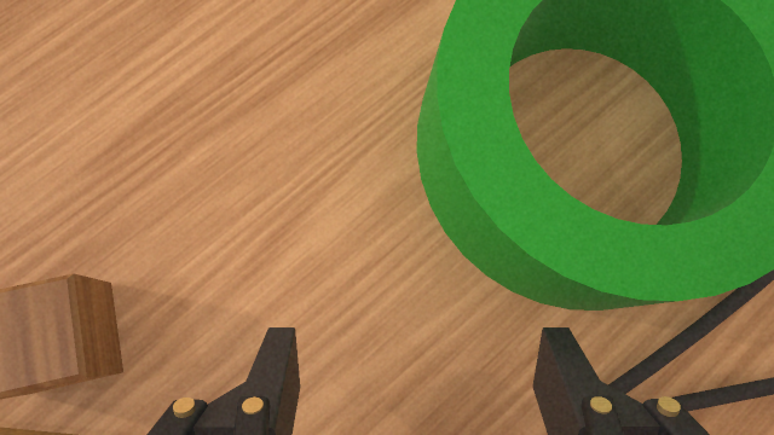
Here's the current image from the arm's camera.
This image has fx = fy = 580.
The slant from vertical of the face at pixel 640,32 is 0 degrees.
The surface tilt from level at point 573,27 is 90 degrees.
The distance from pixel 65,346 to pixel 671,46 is 8.1 inches.
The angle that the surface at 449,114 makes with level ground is 0 degrees.
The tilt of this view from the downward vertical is 13 degrees.
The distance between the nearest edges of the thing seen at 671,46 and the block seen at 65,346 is 4.2 inches.
